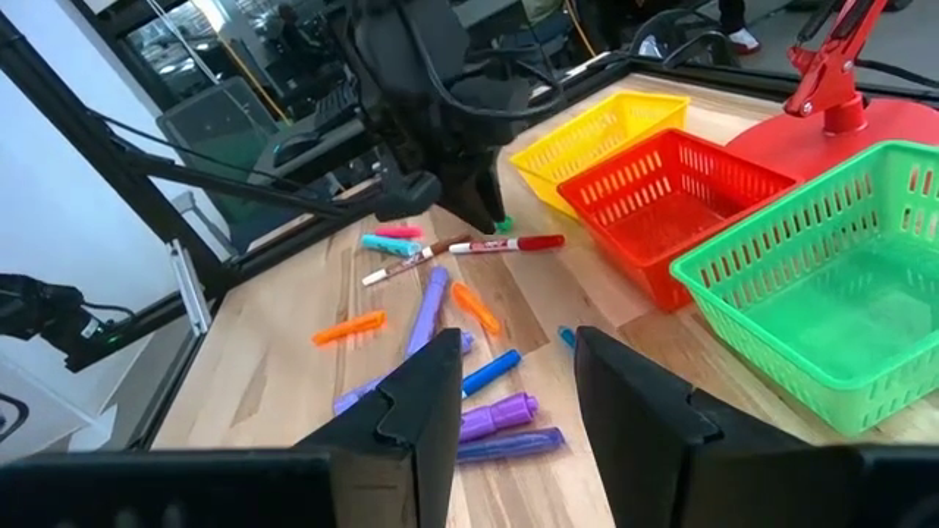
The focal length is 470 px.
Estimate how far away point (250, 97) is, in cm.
267.1
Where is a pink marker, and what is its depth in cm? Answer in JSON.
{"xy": [399, 232], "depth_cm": 61.9}
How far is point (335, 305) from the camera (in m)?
0.546
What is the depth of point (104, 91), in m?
2.700
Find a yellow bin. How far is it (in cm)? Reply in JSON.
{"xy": [634, 115], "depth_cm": 51.2}
